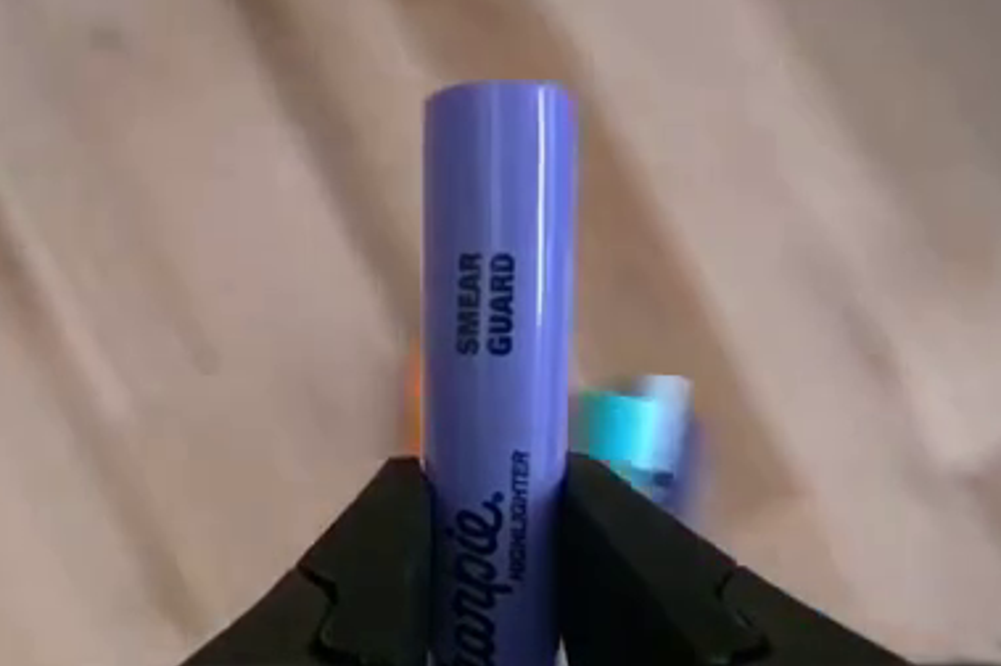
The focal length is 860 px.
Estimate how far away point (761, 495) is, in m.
0.260
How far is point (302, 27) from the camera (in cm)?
25.6
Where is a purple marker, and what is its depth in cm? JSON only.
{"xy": [497, 371], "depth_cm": 8.9}
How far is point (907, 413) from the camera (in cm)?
26.1
